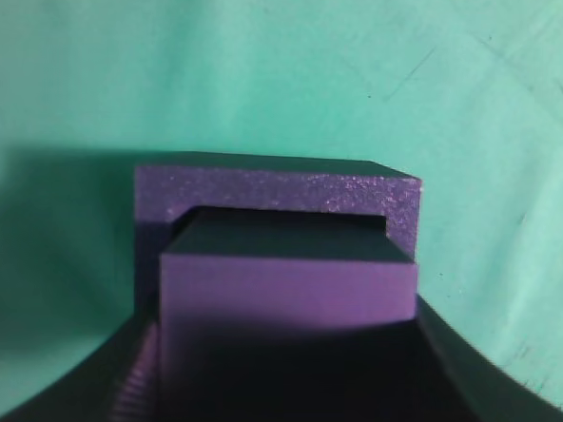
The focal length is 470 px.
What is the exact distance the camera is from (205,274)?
9.7cm

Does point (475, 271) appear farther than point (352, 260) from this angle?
Yes

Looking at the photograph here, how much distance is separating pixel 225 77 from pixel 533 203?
0.499 feet

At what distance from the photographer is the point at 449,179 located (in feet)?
0.70

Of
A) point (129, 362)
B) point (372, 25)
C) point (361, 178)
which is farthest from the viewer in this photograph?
point (372, 25)

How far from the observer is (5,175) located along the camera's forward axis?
219 millimetres

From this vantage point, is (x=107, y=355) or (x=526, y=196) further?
(x=526, y=196)

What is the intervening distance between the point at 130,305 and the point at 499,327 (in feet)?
0.58

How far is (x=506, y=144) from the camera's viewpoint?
0.691 ft

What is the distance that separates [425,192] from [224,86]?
10.4 cm

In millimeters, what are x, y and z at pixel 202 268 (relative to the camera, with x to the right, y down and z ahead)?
(-16, 12, 97)

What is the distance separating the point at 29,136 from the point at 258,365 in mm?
174

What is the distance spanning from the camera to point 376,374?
103 mm

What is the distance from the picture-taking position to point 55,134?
216 mm

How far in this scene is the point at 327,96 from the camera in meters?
0.21

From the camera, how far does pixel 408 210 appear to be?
132mm

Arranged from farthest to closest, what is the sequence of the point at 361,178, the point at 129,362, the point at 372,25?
the point at 372,25 → the point at 361,178 → the point at 129,362

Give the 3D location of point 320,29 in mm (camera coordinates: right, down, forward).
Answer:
(17, -81, 206)

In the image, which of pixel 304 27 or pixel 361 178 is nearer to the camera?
pixel 361 178

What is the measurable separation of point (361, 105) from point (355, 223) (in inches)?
3.48

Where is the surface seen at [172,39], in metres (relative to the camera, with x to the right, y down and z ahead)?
(-0.049, -0.077, 0.209)

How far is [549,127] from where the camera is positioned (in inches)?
8.23
